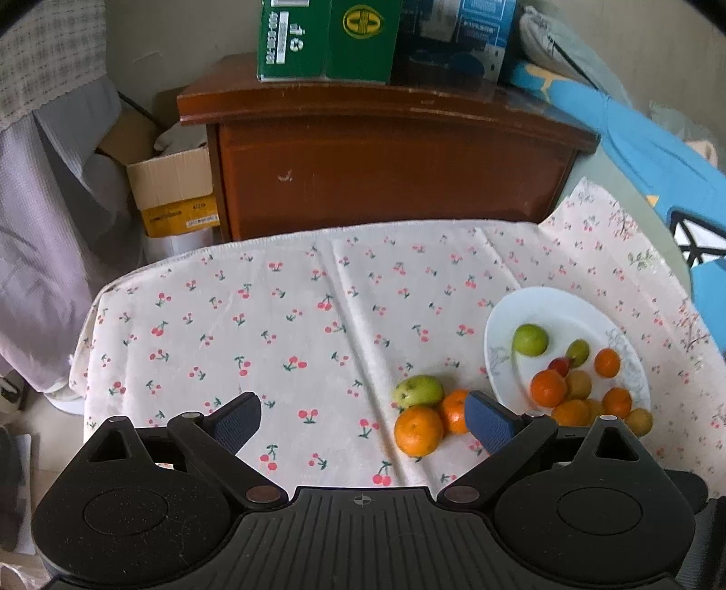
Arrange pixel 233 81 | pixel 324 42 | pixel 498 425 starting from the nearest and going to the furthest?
1. pixel 498 425
2. pixel 324 42
3. pixel 233 81

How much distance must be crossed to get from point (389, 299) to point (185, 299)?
0.192 m

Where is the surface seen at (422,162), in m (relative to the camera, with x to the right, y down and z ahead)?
(0.062, -0.160, 0.332)

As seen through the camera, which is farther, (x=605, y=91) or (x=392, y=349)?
(x=605, y=91)

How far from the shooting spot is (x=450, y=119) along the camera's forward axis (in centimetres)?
28.2

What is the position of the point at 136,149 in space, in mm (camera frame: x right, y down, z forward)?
(-354, -255, 394)

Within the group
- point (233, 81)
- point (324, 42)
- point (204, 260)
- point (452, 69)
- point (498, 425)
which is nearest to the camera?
point (498, 425)

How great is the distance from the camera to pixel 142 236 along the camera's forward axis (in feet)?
1.431

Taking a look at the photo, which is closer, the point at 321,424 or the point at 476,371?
the point at 321,424

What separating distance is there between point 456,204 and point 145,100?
0.634m

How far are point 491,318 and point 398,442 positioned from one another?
0.482ft

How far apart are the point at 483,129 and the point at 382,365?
26.7cm

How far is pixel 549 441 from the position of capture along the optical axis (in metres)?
0.078

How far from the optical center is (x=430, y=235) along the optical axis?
1.249 ft

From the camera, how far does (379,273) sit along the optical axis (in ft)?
1.087

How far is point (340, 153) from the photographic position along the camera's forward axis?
30.3 centimetres

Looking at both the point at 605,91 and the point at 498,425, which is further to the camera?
the point at 605,91

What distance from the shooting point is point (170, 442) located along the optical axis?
8.2 centimetres

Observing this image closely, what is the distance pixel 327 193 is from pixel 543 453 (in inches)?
12.50

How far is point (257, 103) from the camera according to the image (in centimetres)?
23.2

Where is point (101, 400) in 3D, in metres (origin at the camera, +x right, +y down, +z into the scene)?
(-0.213, 0.071, 0.208)

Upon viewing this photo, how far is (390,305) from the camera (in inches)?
12.12

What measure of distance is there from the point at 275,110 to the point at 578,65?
441 millimetres
